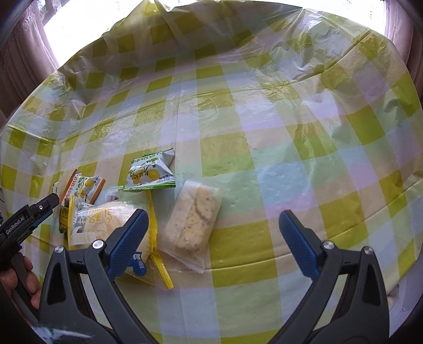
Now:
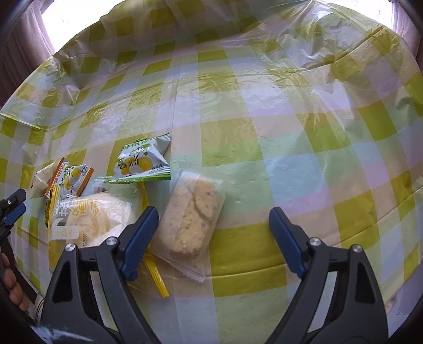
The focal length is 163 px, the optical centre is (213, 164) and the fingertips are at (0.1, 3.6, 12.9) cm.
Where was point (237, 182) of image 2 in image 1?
[231, 189]
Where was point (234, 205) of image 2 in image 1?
[230, 208]
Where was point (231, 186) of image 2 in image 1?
[226, 192]
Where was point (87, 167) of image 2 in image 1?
[100, 178]
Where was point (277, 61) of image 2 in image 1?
[270, 75]
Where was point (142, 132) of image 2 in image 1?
[148, 147]
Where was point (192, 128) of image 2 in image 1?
[193, 143]
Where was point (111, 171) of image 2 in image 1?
[123, 181]
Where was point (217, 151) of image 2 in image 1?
[214, 163]
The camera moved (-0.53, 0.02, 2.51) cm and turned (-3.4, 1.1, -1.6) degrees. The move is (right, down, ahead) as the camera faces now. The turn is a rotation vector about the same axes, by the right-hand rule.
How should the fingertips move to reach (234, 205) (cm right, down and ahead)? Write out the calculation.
In image 1: (230, 208)
Lens distortion: small
Without the rotation = (230, 208) rotated by (3.4, -1.1, 1.6) degrees = (226, 198)
Disparity in x = 226 - 234 = -8 px, too small to triangulate
Estimated depth ≈ 12.7 cm
Right of the camera = (x - centre x) * depth / focal length = (234 - 213) * 12.7 / 163 = 1.6 cm
Down from the camera = (y - centre y) * depth / focal length = (205 - 164) * 12.7 / 163 = 3.2 cm
From the fingertips = (right, down, depth) - fingertips = (1.6, 3.2, 12.7) - (0.1, 3.6, 12.9) = (1.5, -0.4, -0.2) cm
If I closed now, would that point be between the fingertips? yes
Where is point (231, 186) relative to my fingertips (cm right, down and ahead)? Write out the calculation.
In image 1: (226, 192)
Lens distortion: small
Without the rotation = (226, 192) rotated by (3.4, -1.1, 1.6) degrees = (222, 182)
Disparity in x = 222 - 231 = -9 px, too small to triangulate
Estimated depth ≈ 13.5 cm
Right of the camera = (x - centre x) * depth / focal length = (231 - 213) * 13.5 / 163 = 1.5 cm
Down from the camera = (y - centre y) * depth / focal length = (186 - 164) * 13.5 / 163 = 1.8 cm
From the fingertips = (right, down, depth) - fingertips = (1.5, 1.8, 13.5) - (0.1, 3.6, 12.9) = (1.4, -1.8, 0.6) cm
If I closed now, would that point be between the fingertips? maybe
